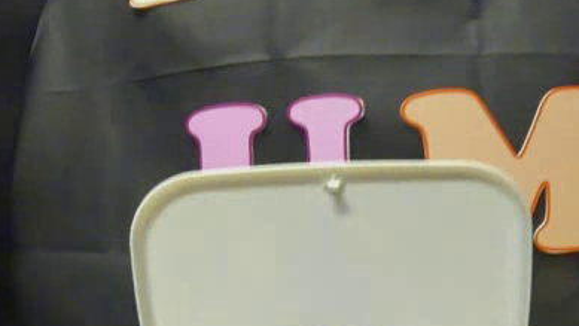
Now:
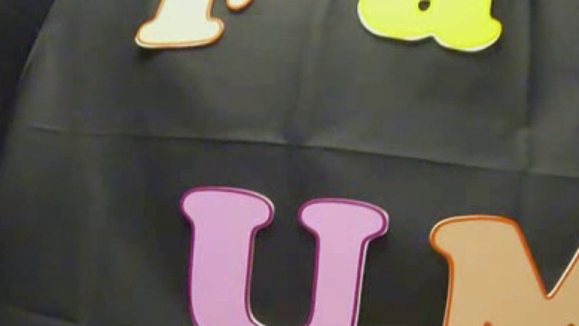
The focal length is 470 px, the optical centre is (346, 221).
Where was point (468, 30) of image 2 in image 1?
out of view
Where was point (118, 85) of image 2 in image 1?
[119, 43]
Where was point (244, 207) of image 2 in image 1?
[241, 117]
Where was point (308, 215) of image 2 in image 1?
[296, 112]
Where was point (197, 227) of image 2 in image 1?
[202, 141]
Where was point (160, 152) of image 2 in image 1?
[162, 88]
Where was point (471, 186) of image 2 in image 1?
[433, 71]
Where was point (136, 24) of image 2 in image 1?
out of view
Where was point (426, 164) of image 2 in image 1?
[391, 58]
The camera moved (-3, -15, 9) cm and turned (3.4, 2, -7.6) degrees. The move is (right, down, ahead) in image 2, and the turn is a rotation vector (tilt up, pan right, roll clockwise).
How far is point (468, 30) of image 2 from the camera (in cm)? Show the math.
Match in image 1: out of view, so can't triangulate
Depth ~ 65.1 cm
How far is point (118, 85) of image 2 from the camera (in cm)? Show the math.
Match in image 1: (119, 43)
Lens distortion: too large to triangulate
Depth ~ 69.4 cm
